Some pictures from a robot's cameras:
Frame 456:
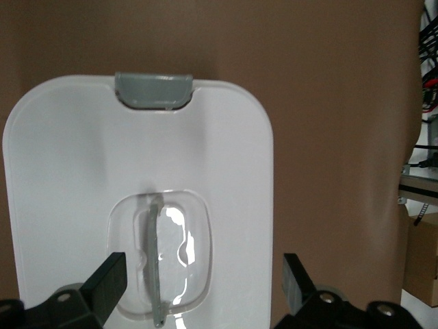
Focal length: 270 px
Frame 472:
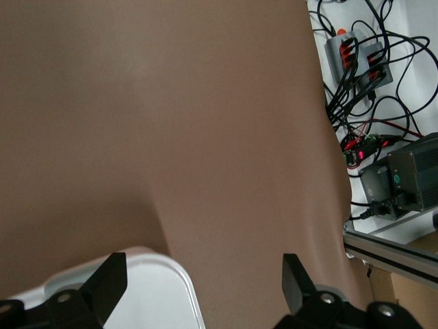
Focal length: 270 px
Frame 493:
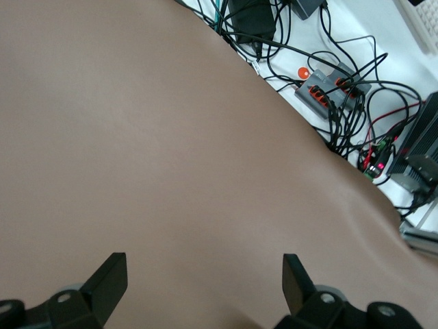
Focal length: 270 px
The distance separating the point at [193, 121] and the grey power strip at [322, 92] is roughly 10.8 inches.
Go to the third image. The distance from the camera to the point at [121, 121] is 20.7 inches.
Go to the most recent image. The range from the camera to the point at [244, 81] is 22.6 inches.
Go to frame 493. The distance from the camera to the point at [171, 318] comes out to 20.6 inches.
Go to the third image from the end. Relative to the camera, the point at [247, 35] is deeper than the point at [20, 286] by 6.9 inches.
